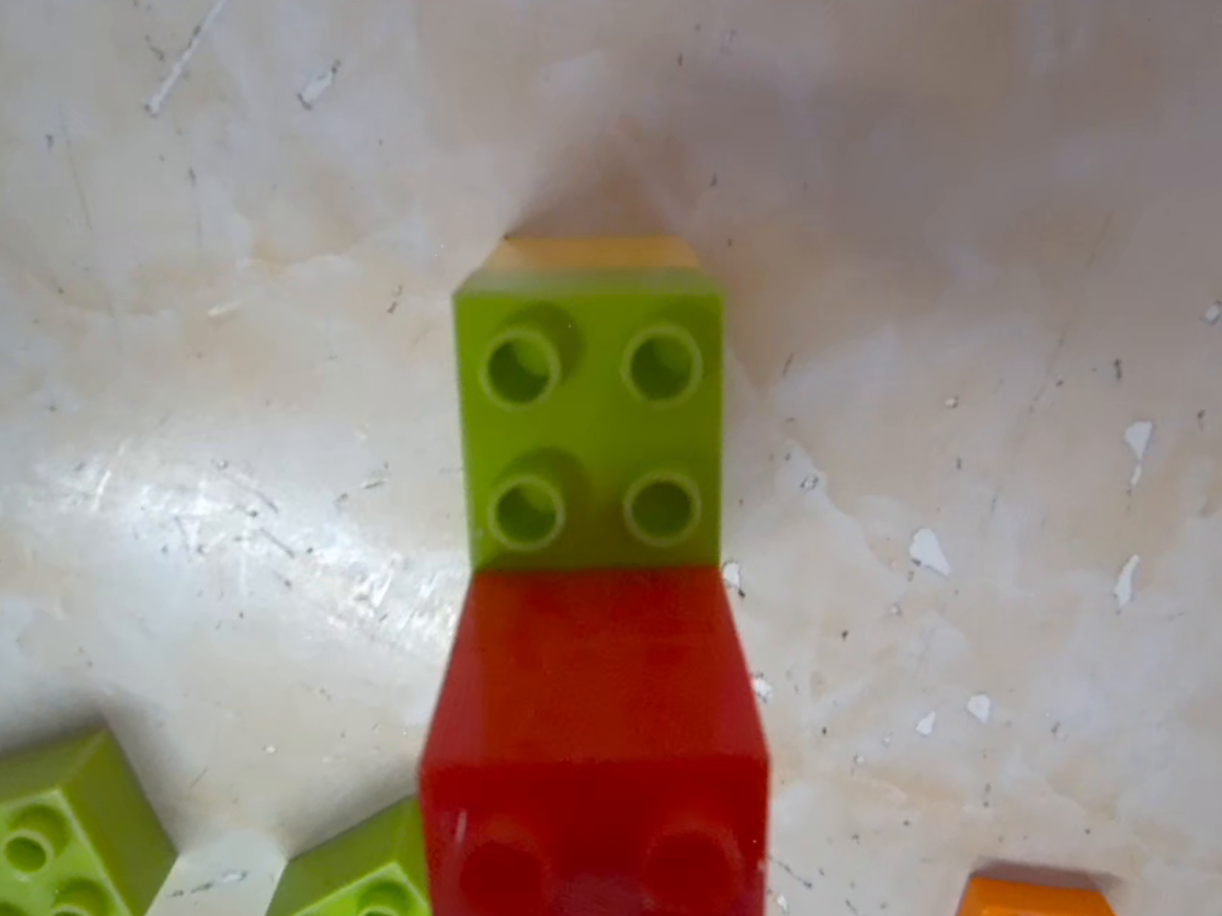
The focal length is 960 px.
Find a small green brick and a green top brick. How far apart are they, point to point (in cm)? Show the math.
Small green brick: at (37, 844), depth ≈ 17.3 cm
Green top brick: at (588, 322), depth ≈ 11.0 cm
Offset in the image plane ≈ 12.9 cm
Depth offset = 17.3 − 11.0 = 6.3 cm
Straight-line distance = √(offset in the image plane² + depth offset²) = √(12.9² + 6.3²) = 14.4 cm
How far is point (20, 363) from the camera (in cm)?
16.6
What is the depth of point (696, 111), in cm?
15.9
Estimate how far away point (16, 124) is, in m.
0.154
